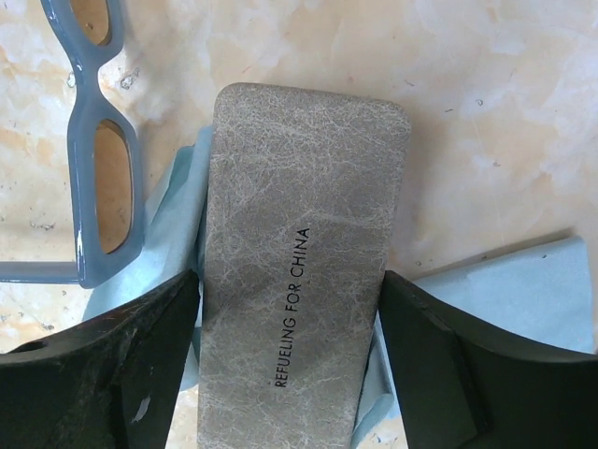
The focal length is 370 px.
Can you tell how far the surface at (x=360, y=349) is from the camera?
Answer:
13.9 cm.
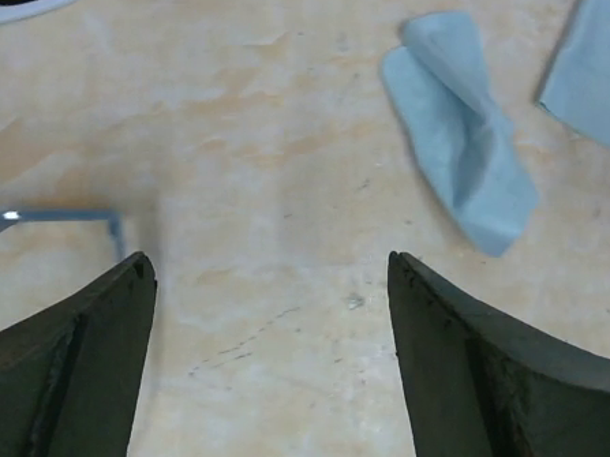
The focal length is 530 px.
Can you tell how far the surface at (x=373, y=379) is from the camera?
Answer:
30.8 cm.
